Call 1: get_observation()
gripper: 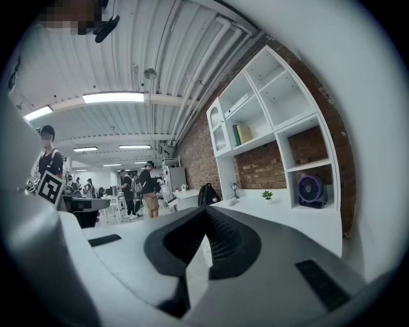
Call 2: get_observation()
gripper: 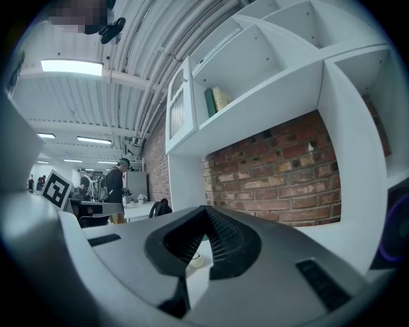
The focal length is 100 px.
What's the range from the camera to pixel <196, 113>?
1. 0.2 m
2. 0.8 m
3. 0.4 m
3
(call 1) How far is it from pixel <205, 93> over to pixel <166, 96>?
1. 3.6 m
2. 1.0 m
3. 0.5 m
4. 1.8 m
2
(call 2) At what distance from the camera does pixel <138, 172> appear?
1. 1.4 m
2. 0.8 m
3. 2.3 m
3
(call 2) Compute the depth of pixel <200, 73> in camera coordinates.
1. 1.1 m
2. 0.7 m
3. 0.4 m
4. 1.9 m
3
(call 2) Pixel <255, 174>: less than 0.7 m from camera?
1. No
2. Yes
2
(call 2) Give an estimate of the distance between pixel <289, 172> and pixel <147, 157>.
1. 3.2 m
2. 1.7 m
1
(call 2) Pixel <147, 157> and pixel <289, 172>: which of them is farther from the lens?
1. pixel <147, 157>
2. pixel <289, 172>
1
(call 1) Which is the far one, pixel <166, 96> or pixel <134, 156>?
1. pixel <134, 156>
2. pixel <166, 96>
1
